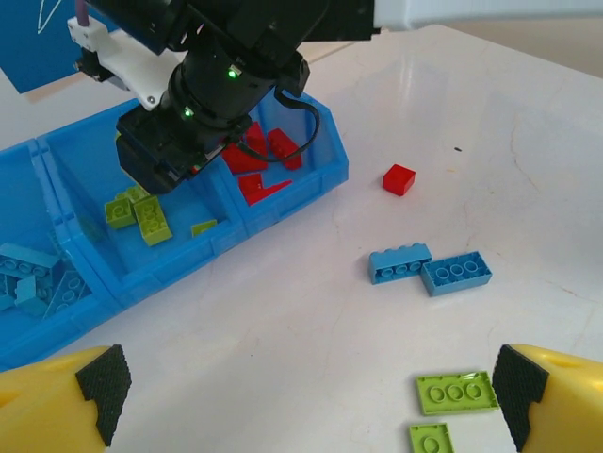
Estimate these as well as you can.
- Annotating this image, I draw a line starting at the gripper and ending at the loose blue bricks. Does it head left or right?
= right
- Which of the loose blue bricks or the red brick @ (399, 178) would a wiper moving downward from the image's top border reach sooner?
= the red brick
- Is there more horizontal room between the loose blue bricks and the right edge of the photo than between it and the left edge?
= no
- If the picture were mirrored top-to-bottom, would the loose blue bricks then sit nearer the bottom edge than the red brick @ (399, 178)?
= no
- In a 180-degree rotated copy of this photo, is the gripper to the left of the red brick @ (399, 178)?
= no
